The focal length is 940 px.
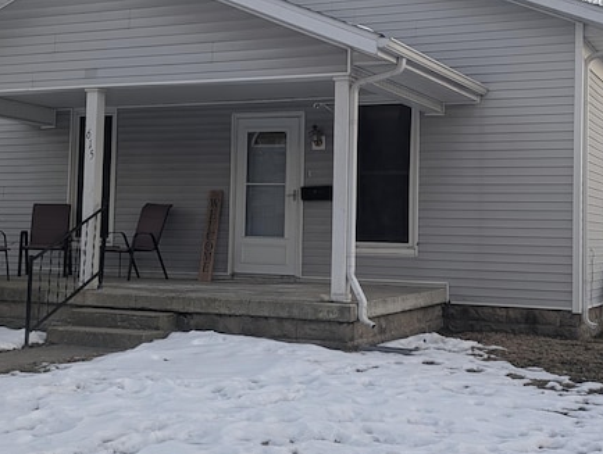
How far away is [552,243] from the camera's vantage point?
945cm

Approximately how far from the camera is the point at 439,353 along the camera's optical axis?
8.01m

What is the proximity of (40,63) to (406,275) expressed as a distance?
14.2 ft

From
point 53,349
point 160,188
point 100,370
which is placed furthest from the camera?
point 160,188

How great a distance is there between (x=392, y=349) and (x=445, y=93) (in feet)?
9.13

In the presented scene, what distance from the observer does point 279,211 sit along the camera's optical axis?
10730 millimetres

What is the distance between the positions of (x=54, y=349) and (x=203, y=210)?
11.0 ft

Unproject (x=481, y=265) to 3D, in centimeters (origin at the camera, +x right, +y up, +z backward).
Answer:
(186, -40, -975)

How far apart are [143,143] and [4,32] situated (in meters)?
2.50

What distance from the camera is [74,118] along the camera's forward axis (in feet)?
39.2

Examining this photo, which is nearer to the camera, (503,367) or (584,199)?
(503,367)

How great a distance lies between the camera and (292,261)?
34.7 feet

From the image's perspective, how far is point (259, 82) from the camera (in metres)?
8.40

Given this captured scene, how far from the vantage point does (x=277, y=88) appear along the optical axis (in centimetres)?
951

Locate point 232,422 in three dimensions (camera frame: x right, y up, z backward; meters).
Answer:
(-0.38, -1.08, -5.24)

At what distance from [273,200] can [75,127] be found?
117 inches

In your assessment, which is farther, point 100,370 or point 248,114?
point 248,114

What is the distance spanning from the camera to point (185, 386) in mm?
6206

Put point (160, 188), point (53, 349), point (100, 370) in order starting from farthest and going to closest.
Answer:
point (160, 188) → point (53, 349) → point (100, 370)

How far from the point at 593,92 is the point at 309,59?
3.75 metres

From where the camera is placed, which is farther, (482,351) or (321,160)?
(321,160)

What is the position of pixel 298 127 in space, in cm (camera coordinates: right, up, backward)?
(-4, 113, -1062)

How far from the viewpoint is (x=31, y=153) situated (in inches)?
481
